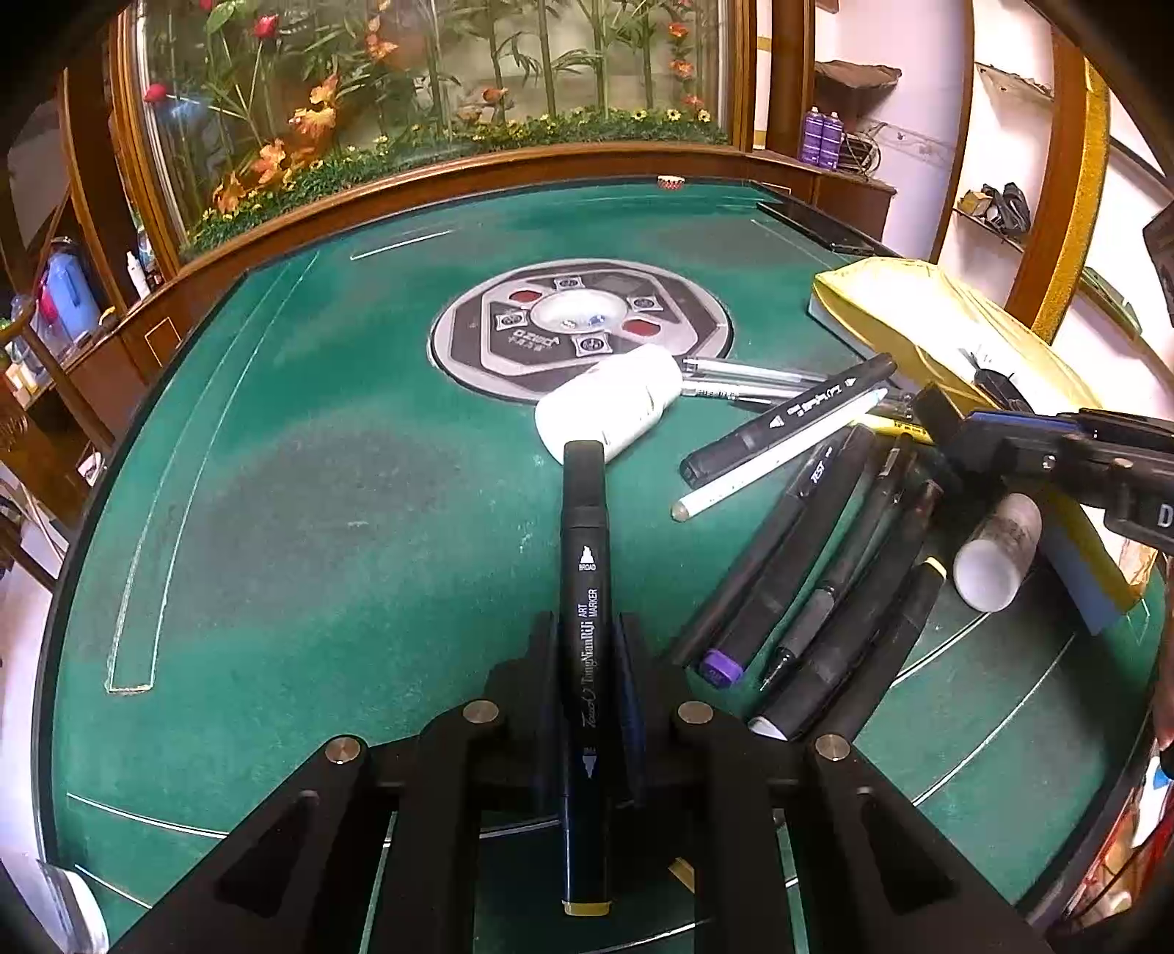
depth at the black marker at [792, 415] (centimeters): 17.9
estimated width of the labelled white bottle at [613, 402] (centimeters): 3.4
the labelled white bottle at [613, 402] depth estimate (centimeters): 16.9
